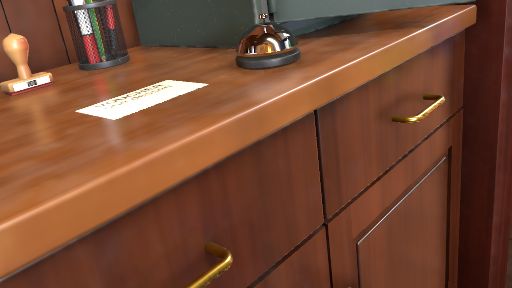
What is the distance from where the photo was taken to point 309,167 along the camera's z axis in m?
0.534

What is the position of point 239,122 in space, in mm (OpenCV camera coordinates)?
(-15, -19, 417)

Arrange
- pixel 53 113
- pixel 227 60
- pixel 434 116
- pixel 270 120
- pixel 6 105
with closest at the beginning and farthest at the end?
pixel 270 120 → pixel 53 113 → pixel 6 105 → pixel 227 60 → pixel 434 116

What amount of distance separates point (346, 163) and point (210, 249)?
24.6 centimetres

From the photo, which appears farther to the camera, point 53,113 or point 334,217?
point 334,217

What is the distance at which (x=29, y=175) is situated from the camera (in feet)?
1.128

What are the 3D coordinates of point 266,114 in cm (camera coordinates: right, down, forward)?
(1.0, -2.8, 44.4)

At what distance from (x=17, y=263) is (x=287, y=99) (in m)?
0.278

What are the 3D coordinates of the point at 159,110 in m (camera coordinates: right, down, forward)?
(-0.096, -0.033, 0.461)

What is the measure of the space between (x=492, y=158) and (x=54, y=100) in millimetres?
826

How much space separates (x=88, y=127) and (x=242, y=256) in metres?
0.196

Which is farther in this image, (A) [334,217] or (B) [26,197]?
(A) [334,217]

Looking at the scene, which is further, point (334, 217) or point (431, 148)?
point (431, 148)

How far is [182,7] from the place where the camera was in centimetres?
77.4

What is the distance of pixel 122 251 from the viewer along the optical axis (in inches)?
14.12

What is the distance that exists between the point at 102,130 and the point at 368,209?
0.398 metres

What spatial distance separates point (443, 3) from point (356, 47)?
5.86 inches

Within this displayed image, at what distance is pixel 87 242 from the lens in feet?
1.098

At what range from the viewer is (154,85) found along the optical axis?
566 mm

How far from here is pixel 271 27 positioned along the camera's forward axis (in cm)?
57.2

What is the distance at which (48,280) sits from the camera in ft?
1.040

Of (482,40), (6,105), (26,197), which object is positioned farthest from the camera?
(482,40)

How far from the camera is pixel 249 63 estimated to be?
1.870 ft
